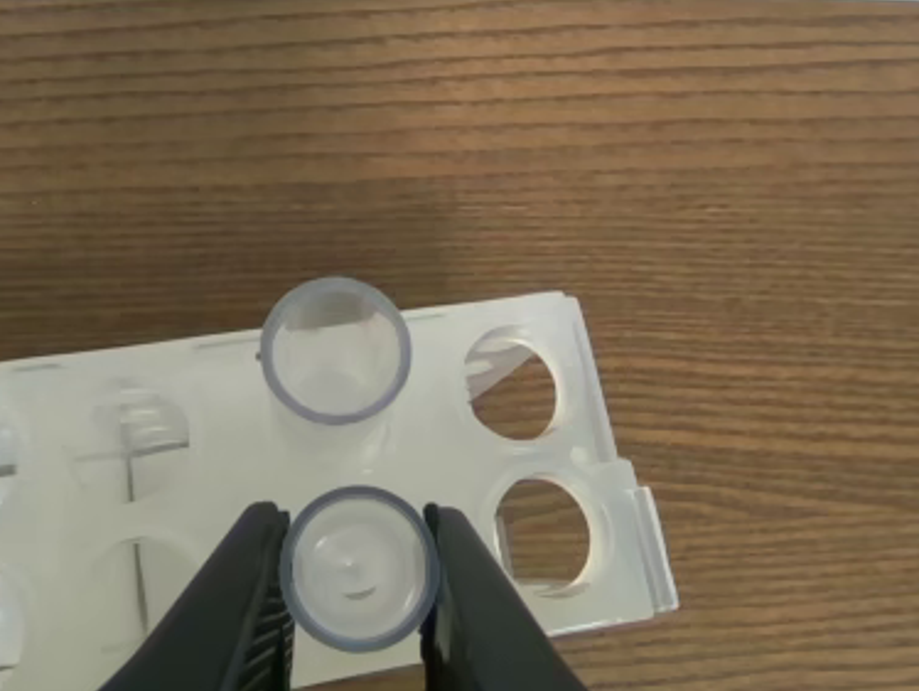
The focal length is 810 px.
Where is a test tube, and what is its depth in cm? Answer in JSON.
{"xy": [337, 338], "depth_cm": 12.9}
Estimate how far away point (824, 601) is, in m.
0.221
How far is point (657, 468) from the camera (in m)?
0.228
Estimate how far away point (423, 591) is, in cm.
8.1
